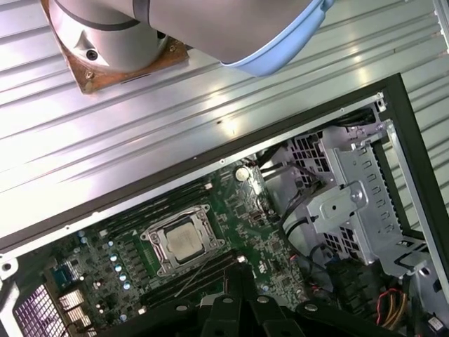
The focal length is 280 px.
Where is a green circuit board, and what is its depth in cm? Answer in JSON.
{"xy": [105, 265], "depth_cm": 36.3}
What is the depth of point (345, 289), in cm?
37.3
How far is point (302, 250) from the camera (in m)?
0.449
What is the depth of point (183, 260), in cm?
38.5
